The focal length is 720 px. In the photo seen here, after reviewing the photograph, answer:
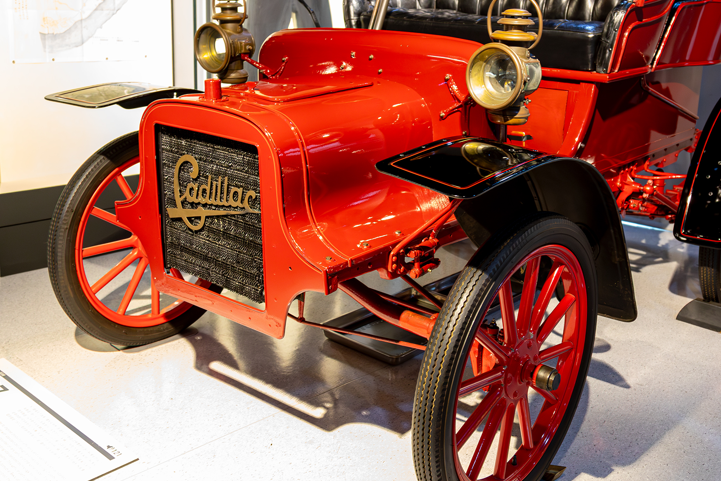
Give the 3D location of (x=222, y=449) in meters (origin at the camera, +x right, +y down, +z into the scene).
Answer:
(-0.39, 0.60, 2.15)

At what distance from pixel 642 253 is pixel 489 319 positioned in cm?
144

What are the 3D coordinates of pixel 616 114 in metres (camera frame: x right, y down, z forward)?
(0.96, -0.47, 2.63)

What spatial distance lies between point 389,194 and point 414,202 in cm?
9

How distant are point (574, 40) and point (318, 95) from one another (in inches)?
39.6

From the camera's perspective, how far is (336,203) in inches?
78.1

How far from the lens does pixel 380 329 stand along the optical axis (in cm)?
280

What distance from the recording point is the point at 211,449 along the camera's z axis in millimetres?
2150

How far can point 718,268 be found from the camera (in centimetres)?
294

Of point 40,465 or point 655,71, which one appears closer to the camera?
point 40,465

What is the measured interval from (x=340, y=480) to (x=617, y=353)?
4.28 feet

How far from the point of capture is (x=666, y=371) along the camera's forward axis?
2647 millimetres

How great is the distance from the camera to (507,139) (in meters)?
2.44

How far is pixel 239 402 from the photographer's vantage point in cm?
240

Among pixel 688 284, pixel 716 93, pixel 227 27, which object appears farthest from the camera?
pixel 716 93

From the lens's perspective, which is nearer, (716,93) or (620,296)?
(620,296)

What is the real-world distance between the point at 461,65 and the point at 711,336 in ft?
5.43

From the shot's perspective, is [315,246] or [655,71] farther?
[655,71]

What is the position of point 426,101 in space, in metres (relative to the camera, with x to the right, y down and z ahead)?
(0.21, -0.43, 2.22)

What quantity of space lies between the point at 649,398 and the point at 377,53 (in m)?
1.49

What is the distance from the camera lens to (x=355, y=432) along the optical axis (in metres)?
2.24

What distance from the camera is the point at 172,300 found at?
3.06 meters

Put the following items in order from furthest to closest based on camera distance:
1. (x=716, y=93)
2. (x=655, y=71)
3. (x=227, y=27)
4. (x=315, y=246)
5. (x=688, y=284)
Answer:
(x=716, y=93) → (x=688, y=284) → (x=655, y=71) → (x=227, y=27) → (x=315, y=246)
